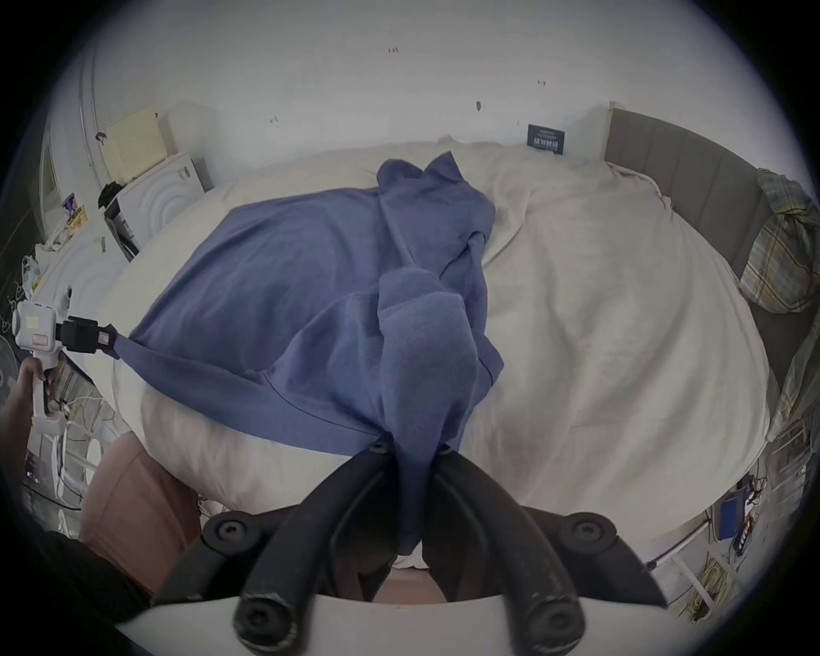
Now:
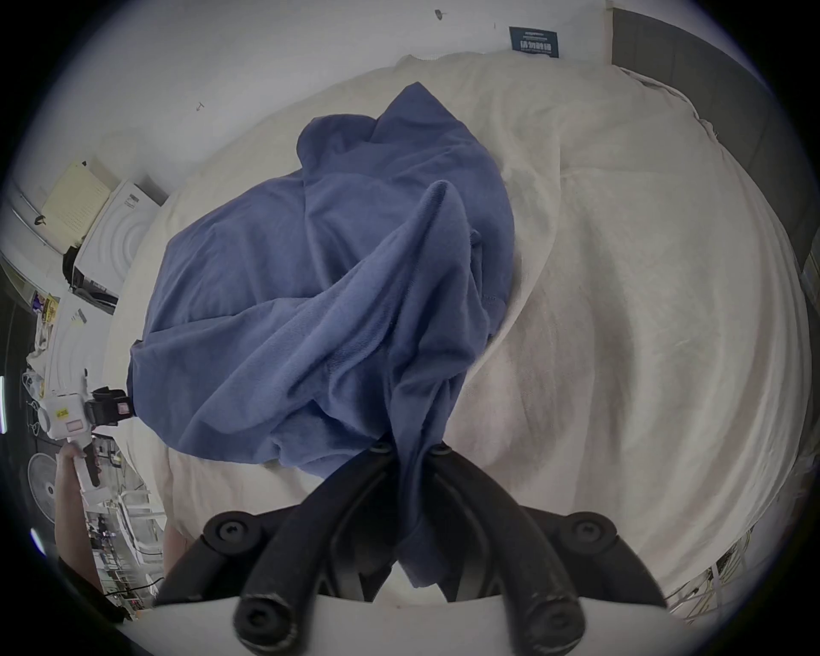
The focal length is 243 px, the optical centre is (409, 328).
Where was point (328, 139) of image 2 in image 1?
[396, 171]
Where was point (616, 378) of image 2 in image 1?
[546, 289]
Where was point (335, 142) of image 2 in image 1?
[400, 173]
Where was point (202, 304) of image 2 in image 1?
[280, 239]
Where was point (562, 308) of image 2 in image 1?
[514, 261]
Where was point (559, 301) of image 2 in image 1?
[513, 258]
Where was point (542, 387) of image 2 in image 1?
[503, 286]
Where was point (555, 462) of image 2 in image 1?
[514, 317]
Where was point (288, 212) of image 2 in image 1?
[363, 206]
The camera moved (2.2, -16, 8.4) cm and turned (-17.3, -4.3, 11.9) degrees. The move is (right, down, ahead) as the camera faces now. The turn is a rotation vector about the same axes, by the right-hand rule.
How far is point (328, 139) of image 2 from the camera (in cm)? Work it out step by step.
Same point in image 1: (396, 171)
Lens distortion: too large to triangulate
Estimated depth ≈ 19.0 cm
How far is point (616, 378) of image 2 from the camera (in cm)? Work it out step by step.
Same point in image 1: (546, 289)
Lens distortion: too large to triangulate
Estimated depth ≈ 10.2 cm
